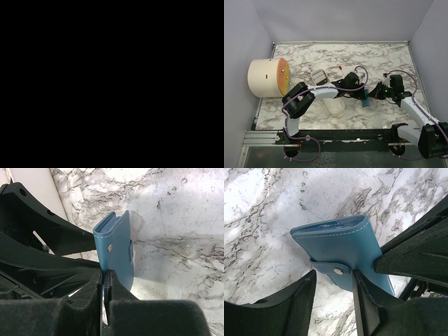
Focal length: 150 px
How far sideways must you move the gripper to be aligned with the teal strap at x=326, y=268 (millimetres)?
left 8 mm
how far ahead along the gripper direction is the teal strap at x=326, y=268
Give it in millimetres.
6 mm
